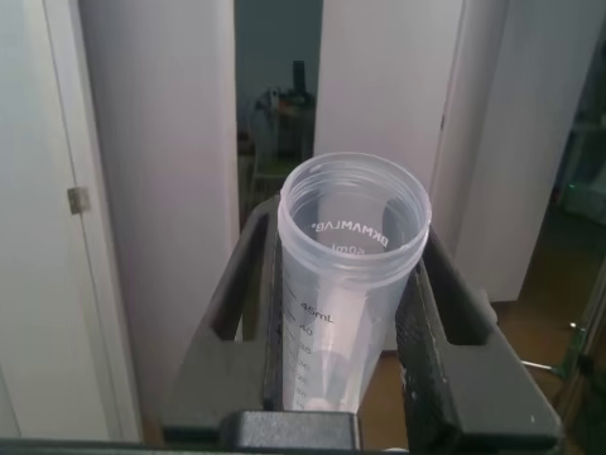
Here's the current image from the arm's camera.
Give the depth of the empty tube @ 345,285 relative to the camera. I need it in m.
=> Roughly 0.10 m
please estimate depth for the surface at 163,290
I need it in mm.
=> Roughly 1009 mm
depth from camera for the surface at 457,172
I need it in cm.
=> Roughly 149 cm
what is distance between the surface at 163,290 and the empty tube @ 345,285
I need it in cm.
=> Roughly 99 cm
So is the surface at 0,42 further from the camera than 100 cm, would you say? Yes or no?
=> No
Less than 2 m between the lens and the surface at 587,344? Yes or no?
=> Yes
